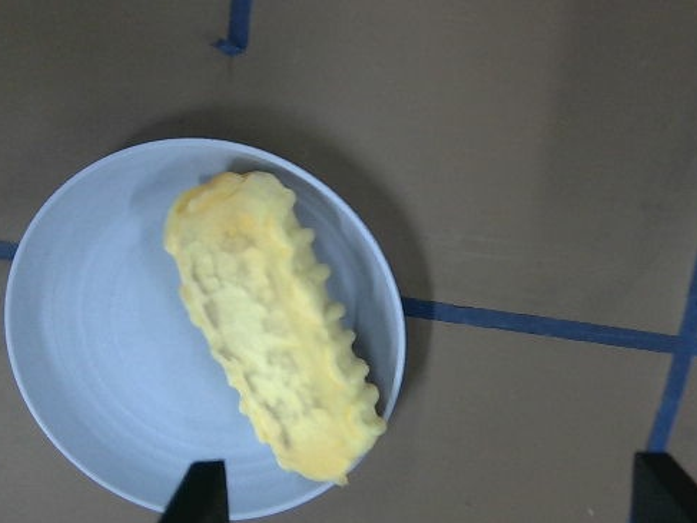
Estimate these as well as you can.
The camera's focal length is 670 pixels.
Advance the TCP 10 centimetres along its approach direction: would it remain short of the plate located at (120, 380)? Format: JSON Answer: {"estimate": true}
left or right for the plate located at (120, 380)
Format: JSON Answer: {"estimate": "left"}
